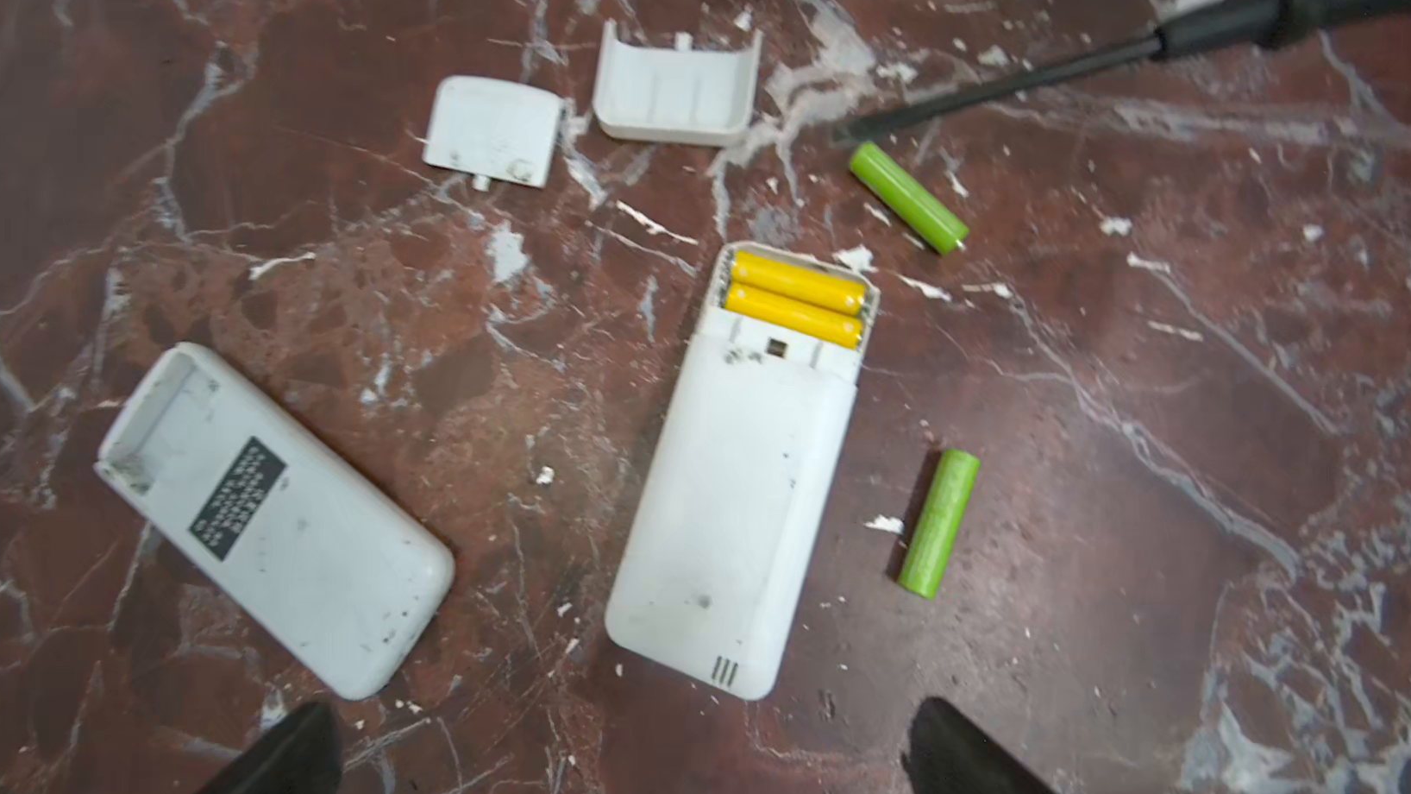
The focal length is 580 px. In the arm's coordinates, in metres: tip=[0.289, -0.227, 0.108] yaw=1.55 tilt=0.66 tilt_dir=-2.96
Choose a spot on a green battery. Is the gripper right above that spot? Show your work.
Green battery: at (873, 165)
Going straight down, the gripper lands at: (662, 636)
Error right in the picture ≈ 0.073 m
Error up in the picture ≈ 0.140 m
Picture right, in the arm's axes = (cos(yaw), sin(yaw)) = (cos(1.55), sin(1.55)) = (0.021, 1.000)
Picture up, in the arm's axes = (-sin(yaw), cos(yaw)) = (-1.000, 0.021)
Move = error right · picture right + error up · picture up = 0.073 · (0.021, 1.000) + 0.140 · (-1.000, 0.021) = (-0.138, 0.076) m
Goal = tip + move = (0.289, -0.227) + (-0.138, 0.076) = (0.151, -0.151) m
Length of the move = √((-0.138)² + 0.076²) = 0.158 m
Lined up (within 0.02 m)? 0.158 ≥ 0.02, so no
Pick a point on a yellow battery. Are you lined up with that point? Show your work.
Yellow battery: at (752, 302)
Going straight down, the gripper lands at: (662, 636)
Error right in the picture ≈ 0.032 m
Error up in the picture ≈ 0.096 m
Picture right, in the arm's axes = (cos(yaw), sin(yaw)) = (cos(1.55), sin(1.55)) = (0.021, 1.000)
Picture up, in the arm's axes = (-sin(yaw), cos(yaw)) = (-1.000, 0.021)
Move = error right · picture right + error up · picture up = 0.032 · (0.021, 1.000) + 0.096 · (-1.000, 0.021) = (-0.095, 0.034) m
Goal = tip + move = (0.289, -0.227) + (-0.095, 0.034) = (0.194, -0.193) m
Length of the move = √((-0.095)² + 0.034²) = 0.101 m
Lined up (within 0.02 m)? 0.101 ≥ 0.02, so no
